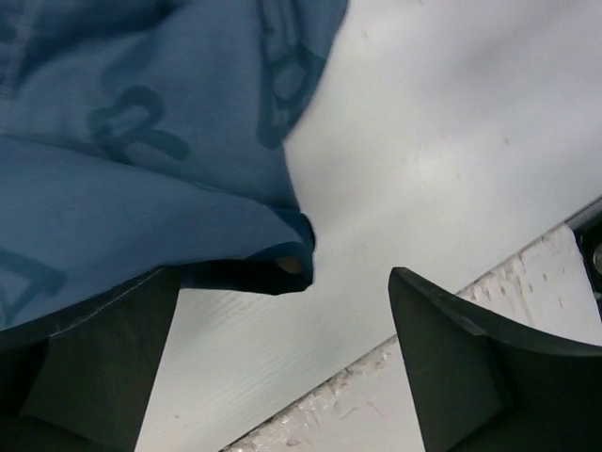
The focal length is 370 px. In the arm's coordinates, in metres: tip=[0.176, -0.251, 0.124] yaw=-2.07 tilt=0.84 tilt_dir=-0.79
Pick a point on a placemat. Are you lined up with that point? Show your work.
Placemat: at (188, 140)
Spot straight below the gripper: (242, 243)
Error right in the image: about -0.035 m
Error up in the image: about 0.065 m
Image right, in the arm's axes = (cos(yaw), sin(yaw)) = (cos(-2.07), sin(-2.07)) = (-0.479, -0.878)
Image up, in the arm's axes = (-sin(yaw), cos(yaw)) = (0.878, -0.479)
Move = error right * image right + error up * image up = -0.035 * (-0.479, -0.878) + 0.065 * (0.878, -0.479) = (0.074, 0.000) m
Target = tip + move = (0.176, -0.251) + (0.074, 0.000) = (0.250, -0.251) m
Distance to move = sqrt(0.074^2 + 0.000^2) = 0.074 m
Lined up (within 0.02 m)? 0.074 >= 0.02, so no
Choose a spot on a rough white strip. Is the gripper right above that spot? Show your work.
Rough white strip: at (496, 286)
Spot straight below the gripper: (242, 243)
Error right in the image: about 0.216 m
Error up in the image: about -0.044 m
Image right, in the arm's axes = (cos(yaw), sin(yaw)) = (cos(-2.07), sin(-2.07)) = (-0.479, -0.878)
Image up, in the arm's axes = (-sin(yaw), cos(yaw)) = (0.878, -0.479)
Move = error right * image right + error up * image up = 0.216 * (-0.479, -0.878) + (-0.044) * (0.878, -0.479) = (-0.142, -0.169) m
Target = tip + move = (0.176, -0.251) + (-0.142, -0.169) = (0.034, -0.420) m
Distance to move = sqrt((-0.142)^2 + (-0.169)^2) = 0.221 m
Lined up (within 0.02 m)? 0.221 >= 0.02, so no
